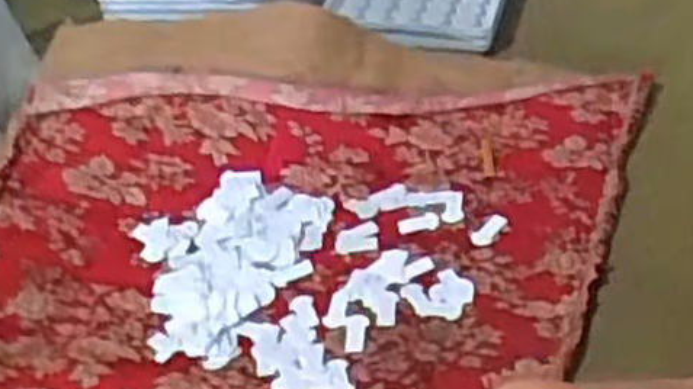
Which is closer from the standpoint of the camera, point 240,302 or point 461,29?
point 240,302

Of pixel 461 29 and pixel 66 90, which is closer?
pixel 66 90

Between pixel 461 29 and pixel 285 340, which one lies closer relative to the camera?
pixel 285 340

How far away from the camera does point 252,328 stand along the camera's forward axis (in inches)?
16.24

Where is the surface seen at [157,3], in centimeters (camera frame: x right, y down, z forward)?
(-9.6, -9.8, 53.9)

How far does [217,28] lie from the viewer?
0.488 meters

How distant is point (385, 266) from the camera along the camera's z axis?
0.424 meters

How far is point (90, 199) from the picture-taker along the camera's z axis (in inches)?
18.47

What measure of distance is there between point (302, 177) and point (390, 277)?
7.4 cm

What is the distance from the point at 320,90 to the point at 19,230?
0.464ft

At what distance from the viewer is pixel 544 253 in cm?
41.4

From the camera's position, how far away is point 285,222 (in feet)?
1.478

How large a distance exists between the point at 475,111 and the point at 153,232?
15.4cm

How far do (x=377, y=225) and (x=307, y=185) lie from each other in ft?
0.141

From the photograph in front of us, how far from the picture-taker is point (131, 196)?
470mm

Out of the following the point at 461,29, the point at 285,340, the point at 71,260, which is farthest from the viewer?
the point at 461,29

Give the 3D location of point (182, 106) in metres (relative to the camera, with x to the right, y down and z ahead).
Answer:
(-0.073, -0.040, 0.474)

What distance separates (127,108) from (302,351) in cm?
15.1

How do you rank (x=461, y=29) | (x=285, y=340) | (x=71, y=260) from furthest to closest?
(x=461, y=29), (x=71, y=260), (x=285, y=340)

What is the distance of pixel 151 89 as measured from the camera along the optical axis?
479mm

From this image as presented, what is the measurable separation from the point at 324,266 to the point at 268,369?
0.052 metres

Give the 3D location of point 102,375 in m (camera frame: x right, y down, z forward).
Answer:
(-0.091, 0.067, 0.407)

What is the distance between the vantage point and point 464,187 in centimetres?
45.2
